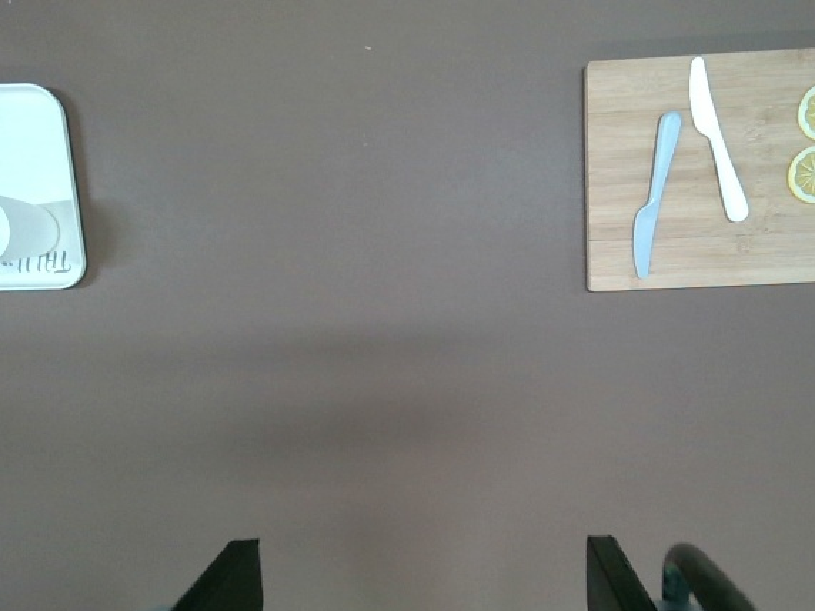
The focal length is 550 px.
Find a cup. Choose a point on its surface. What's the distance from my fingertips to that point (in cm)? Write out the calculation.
Where the fingertips would meet: at (423, 545), depth: about 16.4 cm
Cup: at (30, 234), depth: about 62.0 cm
Ahead = object depth - fingertip depth = 62.0 - 16.4 = 45.6 cm
Right of the fingertips: about -47.6 cm
Down from the fingertips: about -18.4 cm
Distance = sqrt(ahead^2 + right^2 + down^2) = sqrt(45.6^2 + (-47.6)^2 + (-18.4)^2) = 68.4 cm
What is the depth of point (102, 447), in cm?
67.0
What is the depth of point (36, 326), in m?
0.646
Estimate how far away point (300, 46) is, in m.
0.585
